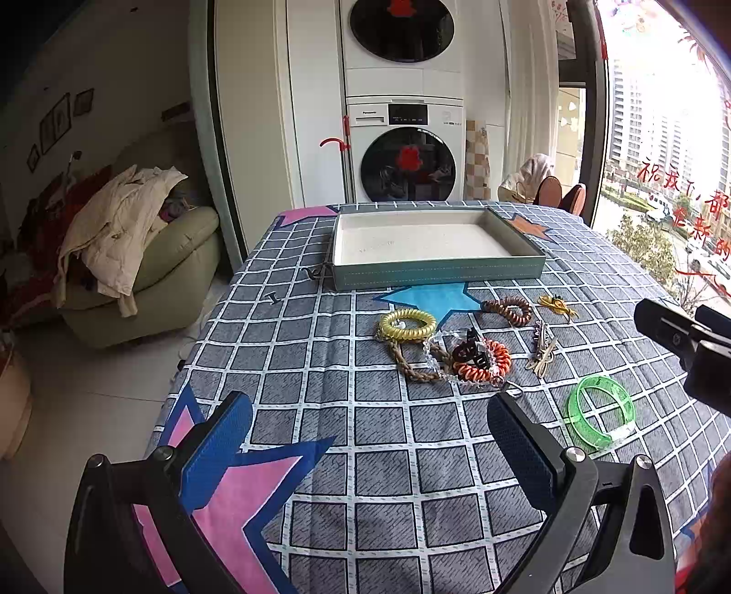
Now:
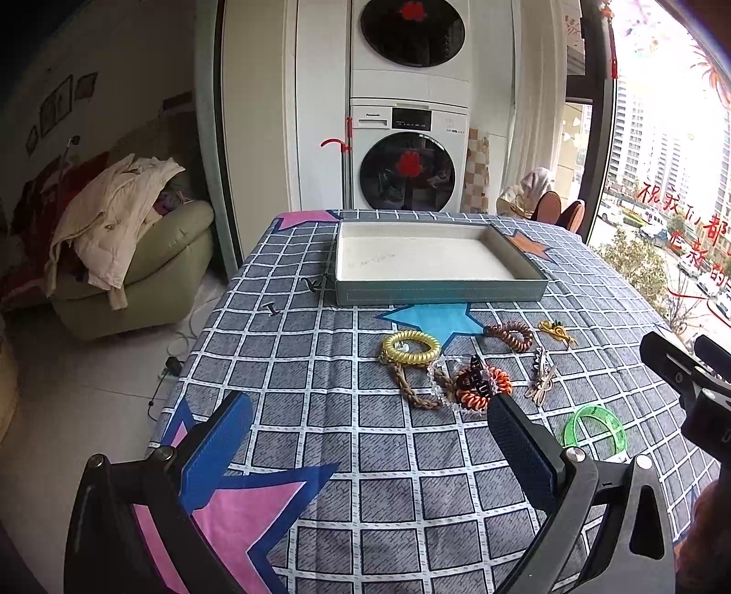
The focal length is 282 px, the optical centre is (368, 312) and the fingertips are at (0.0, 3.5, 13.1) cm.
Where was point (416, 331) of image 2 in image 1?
[413, 309]
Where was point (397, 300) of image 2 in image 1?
[394, 282]
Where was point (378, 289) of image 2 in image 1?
[375, 272]
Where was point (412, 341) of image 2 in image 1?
[409, 319]
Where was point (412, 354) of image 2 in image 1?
[408, 330]
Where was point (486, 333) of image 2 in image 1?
[484, 309]
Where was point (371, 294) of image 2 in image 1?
[368, 278]
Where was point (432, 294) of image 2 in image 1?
[429, 274]
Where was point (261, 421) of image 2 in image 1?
[261, 401]
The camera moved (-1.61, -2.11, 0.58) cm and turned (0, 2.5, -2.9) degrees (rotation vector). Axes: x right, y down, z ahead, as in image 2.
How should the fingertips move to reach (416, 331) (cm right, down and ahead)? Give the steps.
In image 1: (413, 309)
Lens distortion: small
Without the rotation = (413, 309) rotated by (0, -2.5, 2.9) degrees = (401, 311)
Disparity in y = 311 - 331 = -20 px
Pixels from centre = 311 - 312 = -1 px
Depth = (focal length × move down - pixels from centre × move ahead) / disparity = (282 × (-2.11) - (-1) × 0.58) / (-20) = (-595.02 - (-0.58)) / (-20) = -594.44 / (-20) = 29.7 cm
Right of the camera = (x - centre x) × depth / focal length = (416 - 368) × 29.7 / 282 = 5.1 cm
Down from the camera = (y - centre y) × depth / focal length = (331 - 312) × 29.7 / 282 = 2.0 cm
From the fingertips = (right, down, depth) - fingertips = (5.1, 2.0, 29.7) - (0.0, 3.5, 13.1) = (5.1, -1.5, 16.6) cm
Between the fingers? no
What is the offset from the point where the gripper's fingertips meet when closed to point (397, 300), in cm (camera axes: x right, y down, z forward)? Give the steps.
In image 1: (394, 282)
Lens distortion: small
Without the rotation = (394, 282) rotated by (0, -2.5, 2.9) degrees = (383, 283)
Disparity in y = 283 - 300 = -17 px
Pixels from centre = 283 - 312 = -29 px
Depth = (focal length × move down - pixels from centre × move ahead) / disparity = (282 × (-2.11) - (-29) × 0.58) / (-17) = (-595.02 - (-16.82)) / (-17) = -578.2 / (-17) = 34.0 cm
Right of the camera = (x - centre x) × depth / focal length = (397 - 368) × 34.0 / 282 = 3.5 cm
Down from the camera = (y - centre y) × depth / focal length = (300 - 312) × 34.0 / 282 = -1.4 cm
From the fingertips = (right, down, depth) - fingertips = (3.5, -1.4, 34.0) - (0.0, 3.5, 13.1) = (3.5, -4.9, 20.9) cm
Between the fingers? no
